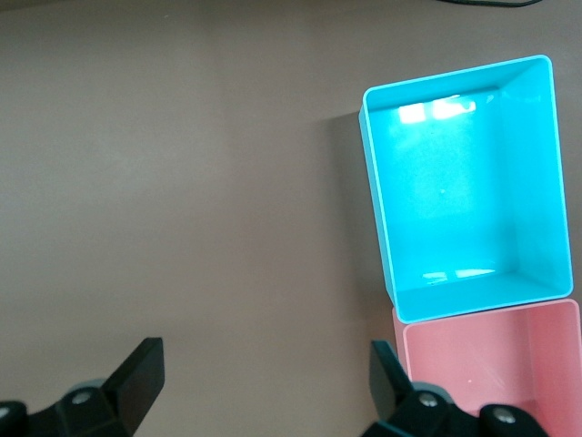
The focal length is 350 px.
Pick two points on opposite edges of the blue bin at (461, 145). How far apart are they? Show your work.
Actual size ≈ 33.0 cm
Edge pixels: (452, 72), (490, 307)
Size in the image = sqrt((490 - 452)^2 + (307 - 72)^2) = 238 px
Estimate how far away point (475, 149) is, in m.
0.564
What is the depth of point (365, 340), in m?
0.601
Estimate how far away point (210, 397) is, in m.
0.617
